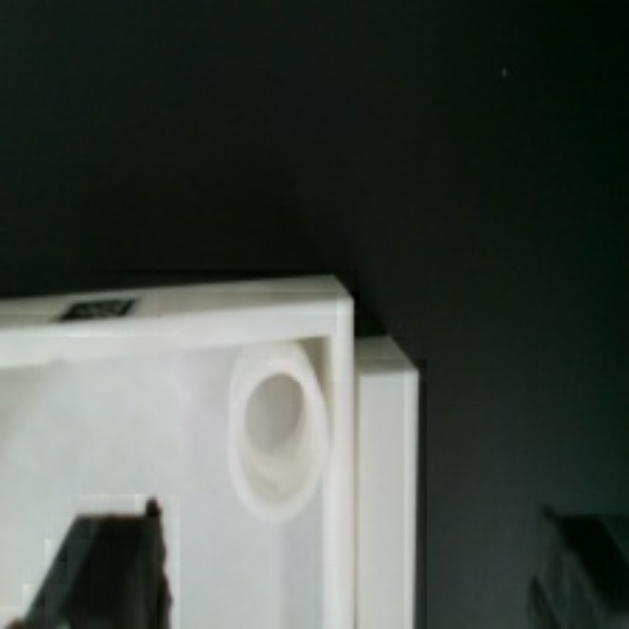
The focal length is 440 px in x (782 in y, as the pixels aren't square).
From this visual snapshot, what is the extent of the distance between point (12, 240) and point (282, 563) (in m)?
0.119

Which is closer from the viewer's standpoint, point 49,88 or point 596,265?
point 49,88

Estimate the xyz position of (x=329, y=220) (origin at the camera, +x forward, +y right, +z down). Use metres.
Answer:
(0.172, 0.004, -0.020)

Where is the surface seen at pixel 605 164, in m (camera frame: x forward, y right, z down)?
(0.190, 0.122, -0.035)

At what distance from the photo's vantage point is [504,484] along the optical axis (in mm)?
198

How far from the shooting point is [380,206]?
175 millimetres

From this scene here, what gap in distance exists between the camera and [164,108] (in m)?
0.157

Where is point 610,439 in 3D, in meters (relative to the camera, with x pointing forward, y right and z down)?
(0.206, 0.135, 0.034)

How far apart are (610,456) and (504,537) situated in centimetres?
5.6

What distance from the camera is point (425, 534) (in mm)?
194

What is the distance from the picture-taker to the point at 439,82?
17.4 cm

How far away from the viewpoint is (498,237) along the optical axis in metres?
0.185

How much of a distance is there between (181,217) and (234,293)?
0.026 meters

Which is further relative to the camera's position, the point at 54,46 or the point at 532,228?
the point at 532,228

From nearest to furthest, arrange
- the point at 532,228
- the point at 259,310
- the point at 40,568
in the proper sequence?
1. the point at 259,310
2. the point at 40,568
3. the point at 532,228

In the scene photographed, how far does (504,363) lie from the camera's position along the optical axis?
19.2 cm

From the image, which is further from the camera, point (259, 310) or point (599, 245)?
point (599, 245)

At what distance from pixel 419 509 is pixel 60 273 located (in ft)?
0.492

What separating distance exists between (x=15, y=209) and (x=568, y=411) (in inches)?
8.89

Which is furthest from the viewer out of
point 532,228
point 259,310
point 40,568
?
point 532,228

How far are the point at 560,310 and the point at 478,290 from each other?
0.128 ft

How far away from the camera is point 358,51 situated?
16.7cm

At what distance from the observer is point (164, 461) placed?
17.0 centimetres
